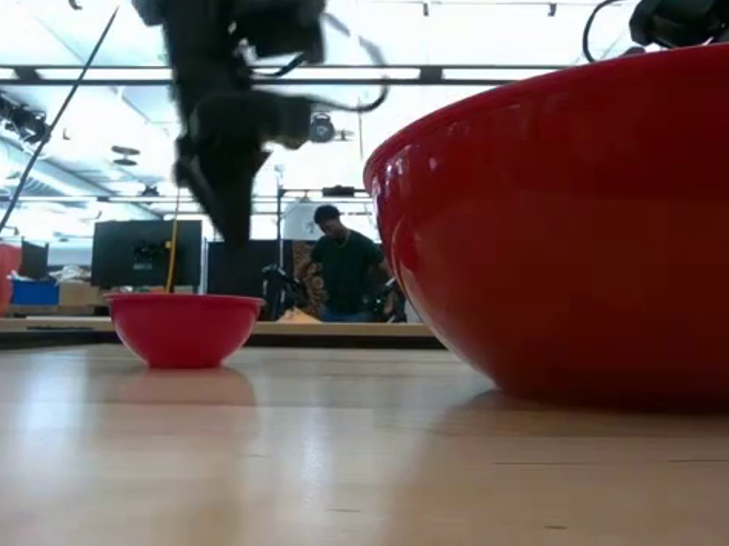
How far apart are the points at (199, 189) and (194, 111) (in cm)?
11.1
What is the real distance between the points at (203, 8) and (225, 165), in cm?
12.5
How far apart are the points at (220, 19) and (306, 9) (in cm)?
6.9
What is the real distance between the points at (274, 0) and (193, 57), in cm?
7.9
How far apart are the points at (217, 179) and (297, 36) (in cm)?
13.8
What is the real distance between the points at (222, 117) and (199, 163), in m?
0.055
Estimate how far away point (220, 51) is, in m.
0.398
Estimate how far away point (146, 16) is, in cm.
41.6
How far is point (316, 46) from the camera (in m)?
0.428
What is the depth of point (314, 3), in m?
0.401
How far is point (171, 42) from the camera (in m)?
0.397
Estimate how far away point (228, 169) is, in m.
0.393
